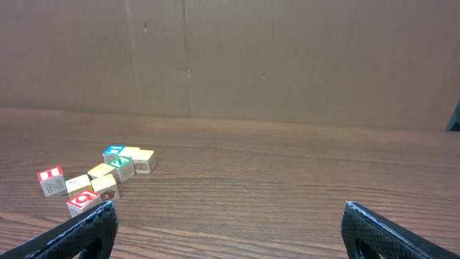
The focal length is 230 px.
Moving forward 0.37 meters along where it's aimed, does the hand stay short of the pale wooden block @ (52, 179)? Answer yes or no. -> No.
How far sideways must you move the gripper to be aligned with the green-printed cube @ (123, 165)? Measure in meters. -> Left 0.177 meters.
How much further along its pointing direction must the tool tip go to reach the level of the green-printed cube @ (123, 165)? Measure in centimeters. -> About 25.7 centimeters.
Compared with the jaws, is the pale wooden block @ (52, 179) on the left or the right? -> Left.
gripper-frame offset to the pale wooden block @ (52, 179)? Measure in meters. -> Left 0.273 meters / down 0.149 meters / forward 0.218 meters.
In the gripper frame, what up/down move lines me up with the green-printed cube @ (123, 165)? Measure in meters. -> Down 0.147 meters.
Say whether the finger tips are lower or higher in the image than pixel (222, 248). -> Higher.
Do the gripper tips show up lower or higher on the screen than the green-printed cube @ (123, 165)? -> Lower.
